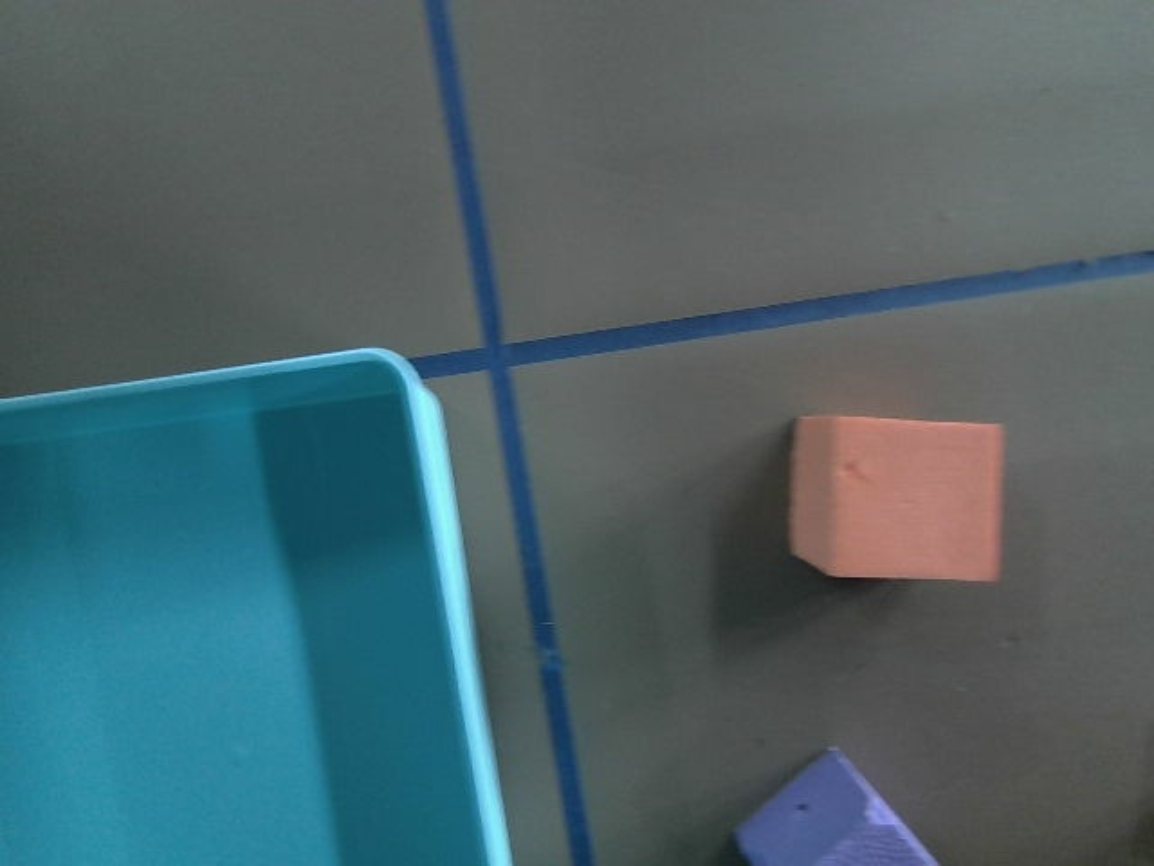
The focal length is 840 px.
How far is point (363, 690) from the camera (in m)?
0.35
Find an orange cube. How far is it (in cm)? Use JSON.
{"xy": [895, 497], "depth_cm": 31.0}
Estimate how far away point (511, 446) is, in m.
0.35
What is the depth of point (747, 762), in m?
0.36
